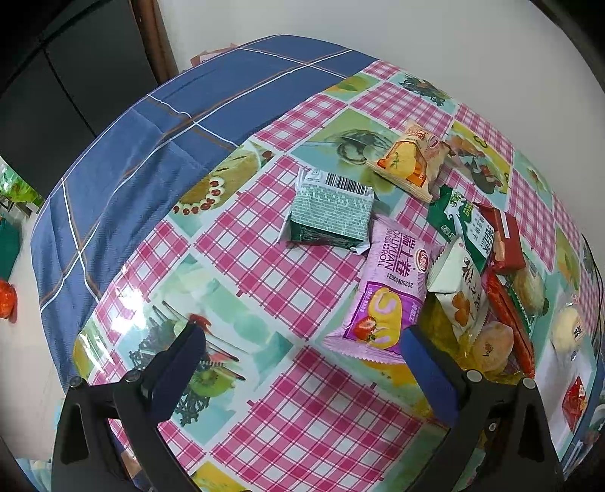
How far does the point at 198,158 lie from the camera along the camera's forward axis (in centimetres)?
21.6

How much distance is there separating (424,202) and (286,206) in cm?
13.7

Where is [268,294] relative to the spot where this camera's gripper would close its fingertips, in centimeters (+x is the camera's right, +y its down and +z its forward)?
(-2.5, -0.9, 4.2)

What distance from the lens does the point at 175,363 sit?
0.238 ft

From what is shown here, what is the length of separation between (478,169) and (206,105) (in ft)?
1.231

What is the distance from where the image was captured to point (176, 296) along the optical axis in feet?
0.553

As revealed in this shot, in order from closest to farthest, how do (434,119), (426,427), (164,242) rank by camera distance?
(426,427) → (164,242) → (434,119)

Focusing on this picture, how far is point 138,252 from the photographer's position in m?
0.179

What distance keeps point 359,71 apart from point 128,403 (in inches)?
18.13

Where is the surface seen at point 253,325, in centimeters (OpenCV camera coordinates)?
(-3.5, 4.8, 16.4)

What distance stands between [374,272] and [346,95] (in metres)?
0.256

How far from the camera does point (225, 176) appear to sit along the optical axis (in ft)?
0.682

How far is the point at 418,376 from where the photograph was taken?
0.084m

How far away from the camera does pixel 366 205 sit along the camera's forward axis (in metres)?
0.169

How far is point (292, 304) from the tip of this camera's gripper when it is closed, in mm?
40

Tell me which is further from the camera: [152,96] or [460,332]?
[152,96]

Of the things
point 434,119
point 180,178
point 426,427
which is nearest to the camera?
point 426,427

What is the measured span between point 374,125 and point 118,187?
312mm

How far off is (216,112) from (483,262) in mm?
346

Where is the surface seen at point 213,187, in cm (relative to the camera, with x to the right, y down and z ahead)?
(-8.5, -7.0, 20.3)

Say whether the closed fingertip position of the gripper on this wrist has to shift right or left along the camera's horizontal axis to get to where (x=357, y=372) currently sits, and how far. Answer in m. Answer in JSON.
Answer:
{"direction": "right", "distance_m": 0.042}

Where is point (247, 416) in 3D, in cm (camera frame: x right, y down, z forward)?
(-4.0, 11.5, 14.1)

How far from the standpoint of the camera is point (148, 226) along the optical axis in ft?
0.619

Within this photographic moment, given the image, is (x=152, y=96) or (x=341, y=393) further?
(x=152, y=96)

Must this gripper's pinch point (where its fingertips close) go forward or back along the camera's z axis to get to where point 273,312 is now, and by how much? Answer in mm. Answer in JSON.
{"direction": "forward", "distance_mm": 37}

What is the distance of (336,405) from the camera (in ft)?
0.479

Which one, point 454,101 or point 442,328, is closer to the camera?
point 442,328
